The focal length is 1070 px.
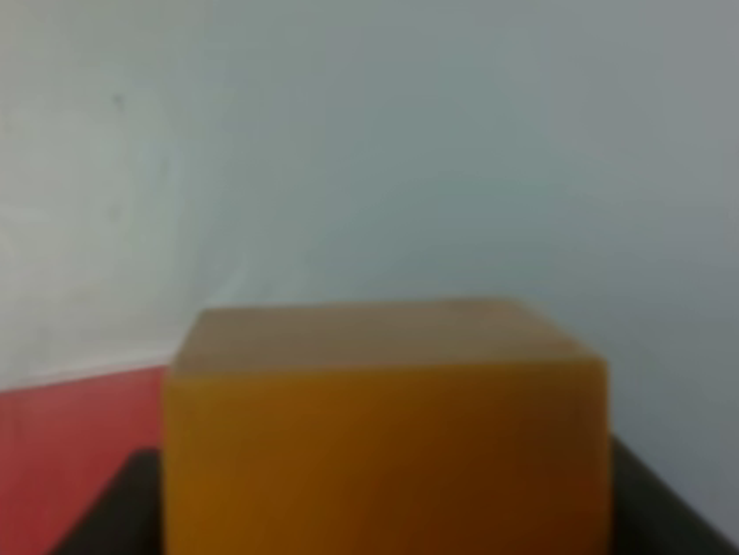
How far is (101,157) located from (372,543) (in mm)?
151

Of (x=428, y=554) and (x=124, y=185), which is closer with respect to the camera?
(x=428, y=554)

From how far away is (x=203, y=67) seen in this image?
239mm

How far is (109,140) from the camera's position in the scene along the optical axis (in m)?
0.236

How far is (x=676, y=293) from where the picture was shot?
0.828 feet

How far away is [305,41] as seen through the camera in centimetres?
24.2

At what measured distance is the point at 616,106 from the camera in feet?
0.825

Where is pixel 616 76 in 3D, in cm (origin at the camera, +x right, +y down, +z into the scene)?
(5.8, -4.7, 25.1)

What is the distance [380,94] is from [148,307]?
2.81 inches

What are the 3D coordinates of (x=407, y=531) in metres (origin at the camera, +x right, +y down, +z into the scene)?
(0.004, 0.025, 0.108)

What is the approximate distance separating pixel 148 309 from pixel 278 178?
0.135ft

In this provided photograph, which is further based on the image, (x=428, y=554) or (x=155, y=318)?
(x=155, y=318)

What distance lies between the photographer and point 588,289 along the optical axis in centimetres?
25.0

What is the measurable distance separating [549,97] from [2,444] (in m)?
0.142

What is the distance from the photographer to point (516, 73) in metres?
0.248

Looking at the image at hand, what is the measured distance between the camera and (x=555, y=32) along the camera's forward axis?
250 millimetres

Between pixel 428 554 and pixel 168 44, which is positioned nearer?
pixel 428 554

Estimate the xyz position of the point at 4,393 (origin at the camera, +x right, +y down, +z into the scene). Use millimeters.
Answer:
(-76, 24, 223)

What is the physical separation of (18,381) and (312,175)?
0.079 meters

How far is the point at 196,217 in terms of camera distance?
239 millimetres

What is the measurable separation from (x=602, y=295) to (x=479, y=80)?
0.057 metres
